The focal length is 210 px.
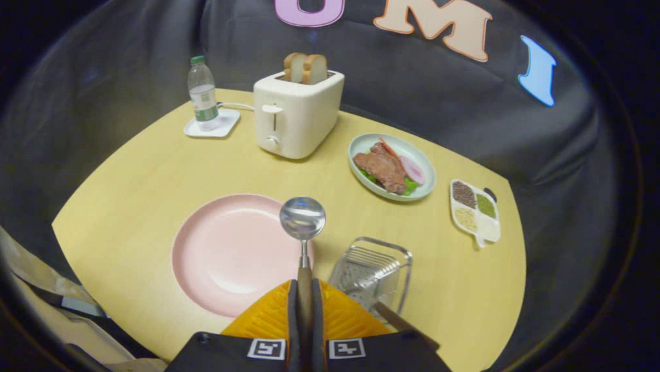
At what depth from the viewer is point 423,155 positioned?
1.507ft

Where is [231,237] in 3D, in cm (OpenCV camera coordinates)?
(-14.5, 8.6, 28.2)

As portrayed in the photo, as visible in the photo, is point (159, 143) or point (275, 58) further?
point (275, 58)

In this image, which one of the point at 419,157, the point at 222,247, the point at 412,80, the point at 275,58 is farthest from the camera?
the point at 275,58

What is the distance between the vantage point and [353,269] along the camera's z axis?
273 mm

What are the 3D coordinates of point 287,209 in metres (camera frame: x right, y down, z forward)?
(-0.040, 0.025, 0.197)

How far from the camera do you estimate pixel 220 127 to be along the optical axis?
471 mm

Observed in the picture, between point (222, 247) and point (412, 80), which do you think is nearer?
point (222, 247)

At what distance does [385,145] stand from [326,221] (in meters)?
0.237

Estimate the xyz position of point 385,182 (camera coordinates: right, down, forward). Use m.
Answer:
(0.098, -0.007, 0.365)

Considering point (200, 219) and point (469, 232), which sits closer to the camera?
point (200, 219)

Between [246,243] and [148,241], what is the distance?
0.594 feet

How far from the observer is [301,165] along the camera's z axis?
418 mm

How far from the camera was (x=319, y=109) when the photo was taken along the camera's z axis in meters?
0.368

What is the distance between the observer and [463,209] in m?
0.377

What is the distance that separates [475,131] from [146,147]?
95.5cm

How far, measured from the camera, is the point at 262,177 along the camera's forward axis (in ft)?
1.247

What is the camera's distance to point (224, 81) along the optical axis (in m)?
0.704

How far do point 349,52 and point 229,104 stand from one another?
0.409 metres

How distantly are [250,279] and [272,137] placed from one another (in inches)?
11.13

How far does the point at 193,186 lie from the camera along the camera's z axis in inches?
13.29

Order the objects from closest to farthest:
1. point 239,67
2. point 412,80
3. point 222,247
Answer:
1. point 222,247
2. point 412,80
3. point 239,67

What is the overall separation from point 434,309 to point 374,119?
633mm
